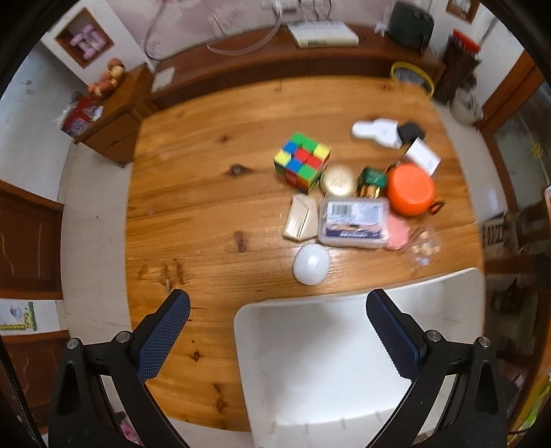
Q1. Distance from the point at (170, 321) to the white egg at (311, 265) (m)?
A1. 0.194

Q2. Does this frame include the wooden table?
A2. Yes.

